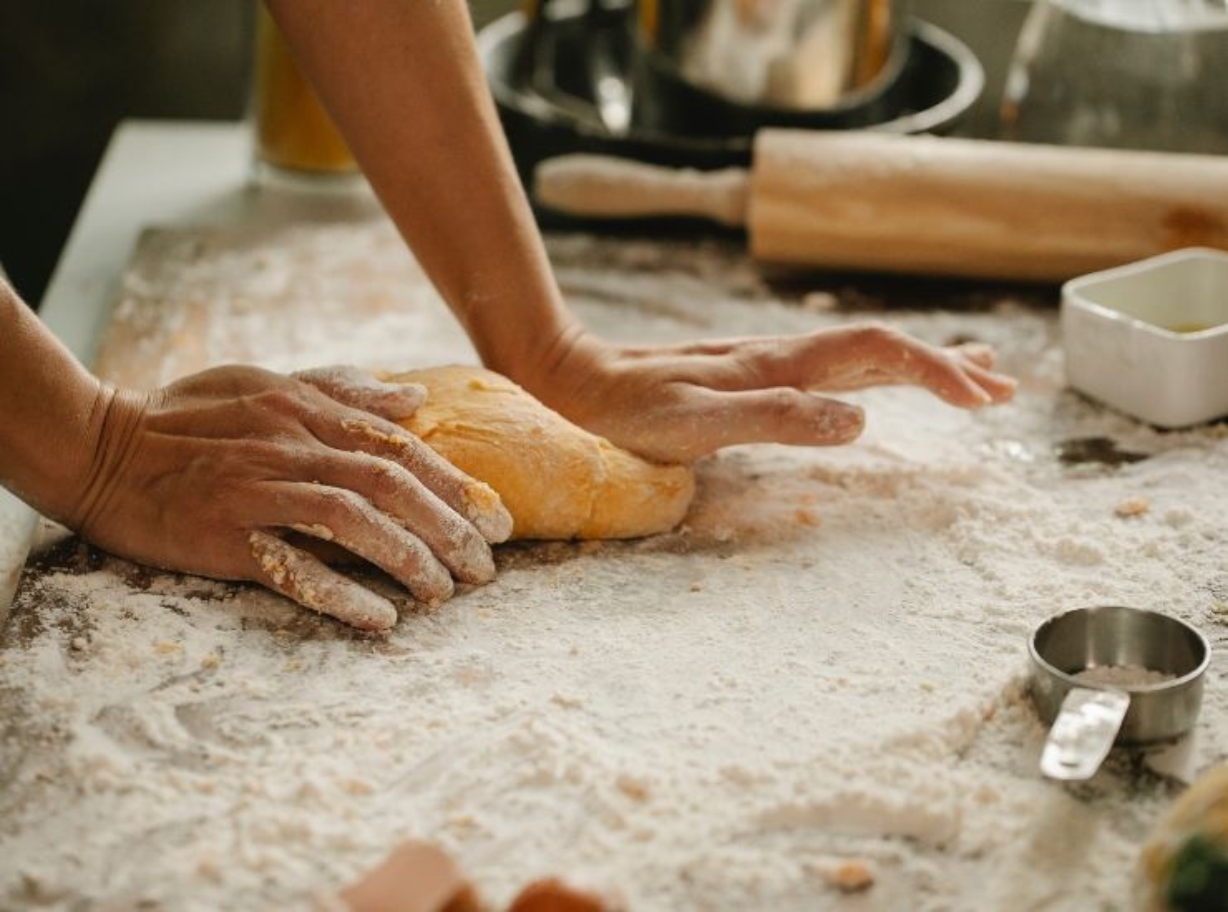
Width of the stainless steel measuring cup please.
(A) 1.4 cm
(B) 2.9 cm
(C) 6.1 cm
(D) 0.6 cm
(C) 6.1 cm
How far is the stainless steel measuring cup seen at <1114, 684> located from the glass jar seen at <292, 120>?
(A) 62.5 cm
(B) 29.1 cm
(A) 62.5 cm
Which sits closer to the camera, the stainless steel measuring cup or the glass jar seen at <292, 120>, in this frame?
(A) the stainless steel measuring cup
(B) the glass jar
(A) the stainless steel measuring cup
